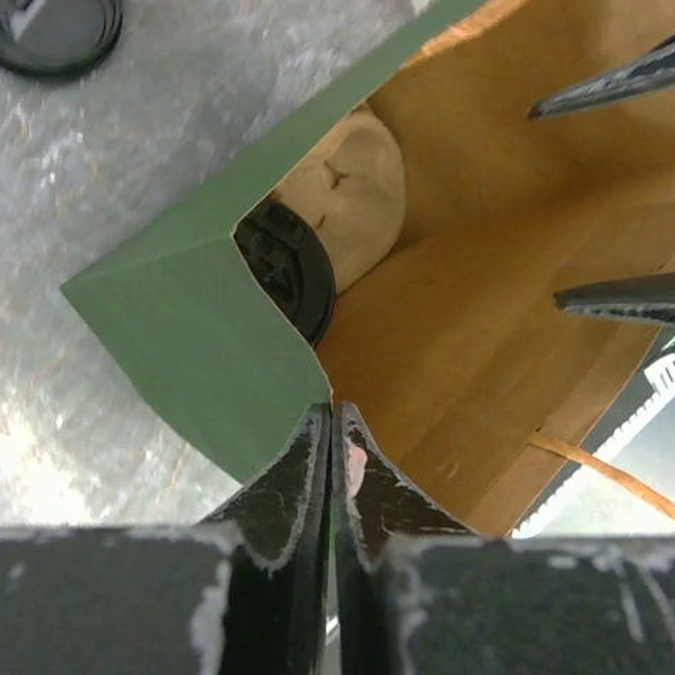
The round black lid near <45, 38> lies ahead of the gripper tips, along the gripper axis, by 0.289 metres.
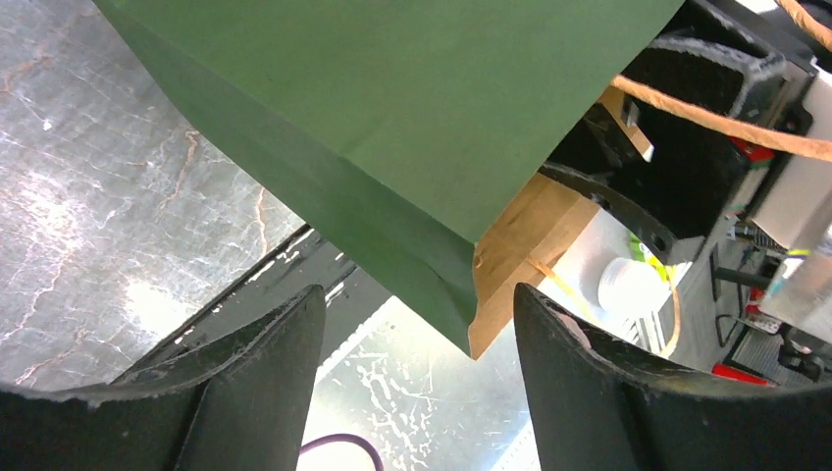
The green paper bag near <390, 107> lies ahead of the gripper tips, along the gripper axis, by 0.024 metres.
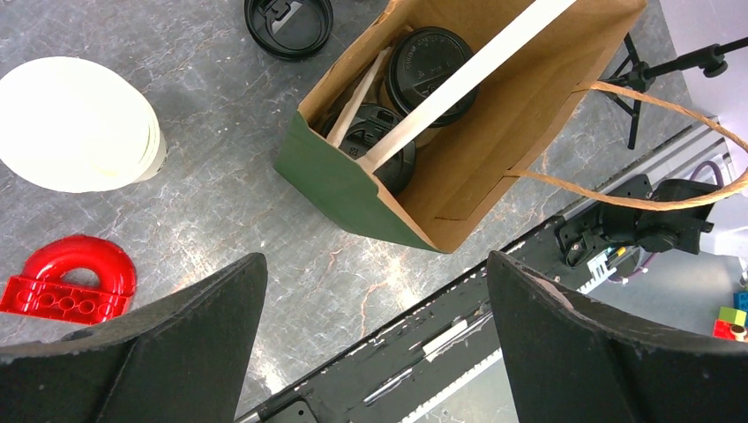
The black lid near <289, 24> lies ahead of the gripper tips, along the gripper axis, by 0.346 metres.
